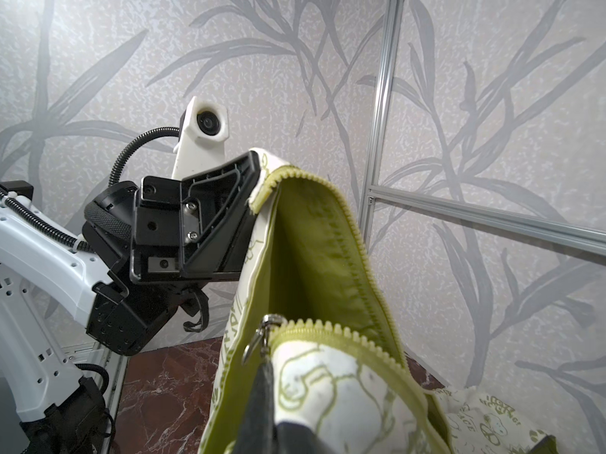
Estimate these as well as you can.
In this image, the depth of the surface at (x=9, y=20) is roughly 41.6 centimeters.
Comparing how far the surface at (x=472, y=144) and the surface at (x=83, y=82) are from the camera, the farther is the surface at (x=472, y=144).
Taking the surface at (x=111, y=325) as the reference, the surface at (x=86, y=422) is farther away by 9.7 centimeters.
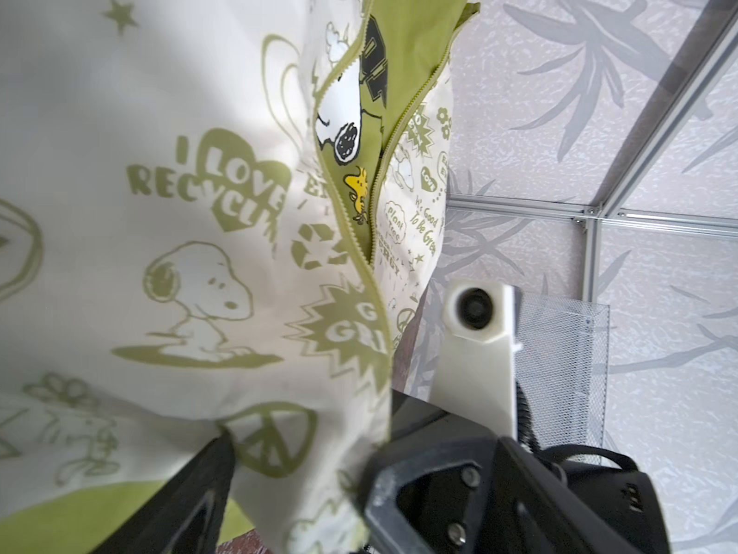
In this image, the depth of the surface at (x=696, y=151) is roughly 61.3 centimeters.
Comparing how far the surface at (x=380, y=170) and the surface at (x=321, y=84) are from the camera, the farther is the surface at (x=380, y=170).
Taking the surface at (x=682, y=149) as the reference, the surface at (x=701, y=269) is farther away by 11.7 centimeters.
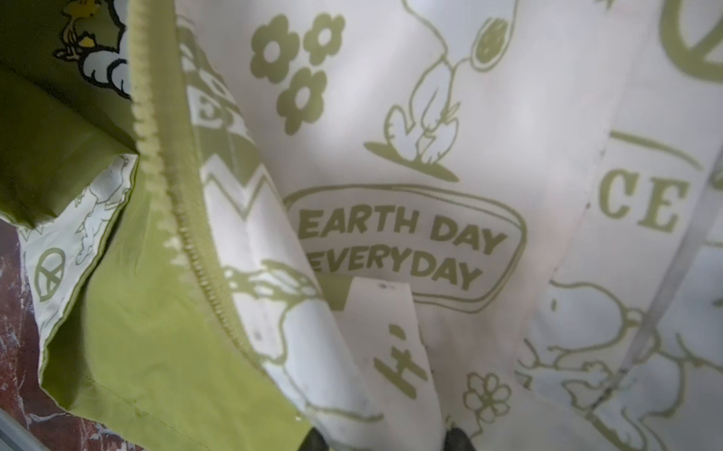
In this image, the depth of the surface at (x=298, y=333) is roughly 7.2 centimeters.
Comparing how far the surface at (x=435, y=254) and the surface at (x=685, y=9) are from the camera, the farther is the surface at (x=435, y=254).
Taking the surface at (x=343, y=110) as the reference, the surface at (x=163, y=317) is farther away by 9.2 centimeters.
